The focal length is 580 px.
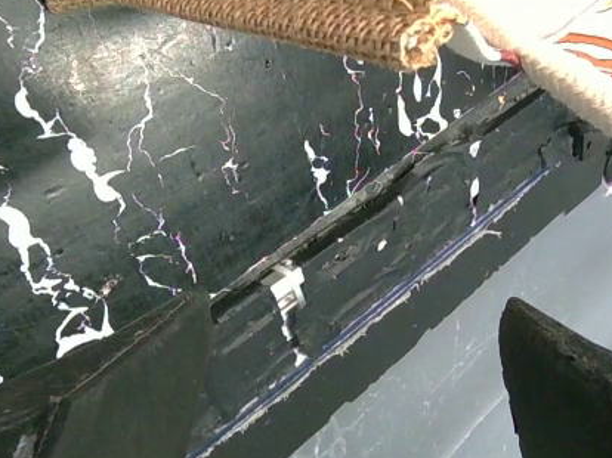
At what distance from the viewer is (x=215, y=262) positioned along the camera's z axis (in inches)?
10.82

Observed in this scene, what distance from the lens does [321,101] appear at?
28.3 cm

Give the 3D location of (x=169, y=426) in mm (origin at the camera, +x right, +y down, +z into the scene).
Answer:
(-27, 40, 120)

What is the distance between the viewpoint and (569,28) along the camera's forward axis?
0.172m

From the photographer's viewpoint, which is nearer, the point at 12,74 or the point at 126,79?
the point at 12,74

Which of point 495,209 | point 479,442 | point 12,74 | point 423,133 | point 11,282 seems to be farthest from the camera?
point 479,442

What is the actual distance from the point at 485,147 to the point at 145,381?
12.98 inches

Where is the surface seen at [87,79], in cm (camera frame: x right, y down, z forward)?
(-7.7, -5.3, 21.3)

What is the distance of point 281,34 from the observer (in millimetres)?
110

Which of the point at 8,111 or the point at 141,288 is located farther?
the point at 141,288

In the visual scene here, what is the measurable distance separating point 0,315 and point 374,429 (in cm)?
27.0

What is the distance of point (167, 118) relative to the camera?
23.8cm

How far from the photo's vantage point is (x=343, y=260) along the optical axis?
13.19 inches

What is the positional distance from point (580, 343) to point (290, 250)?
0.216m

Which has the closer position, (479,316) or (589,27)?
(589,27)

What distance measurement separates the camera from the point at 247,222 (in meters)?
0.279

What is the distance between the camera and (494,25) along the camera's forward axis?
11.6 cm

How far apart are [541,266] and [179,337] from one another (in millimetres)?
437

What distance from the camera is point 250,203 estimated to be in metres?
0.276

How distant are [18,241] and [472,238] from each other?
0.291 meters

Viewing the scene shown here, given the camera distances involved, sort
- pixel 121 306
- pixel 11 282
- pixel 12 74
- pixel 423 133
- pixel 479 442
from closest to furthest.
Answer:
pixel 12 74 → pixel 11 282 → pixel 121 306 → pixel 423 133 → pixel 479 442

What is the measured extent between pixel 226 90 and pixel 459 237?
0.214 m

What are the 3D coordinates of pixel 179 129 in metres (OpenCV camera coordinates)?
(-0.051, -0.041, 0.242)
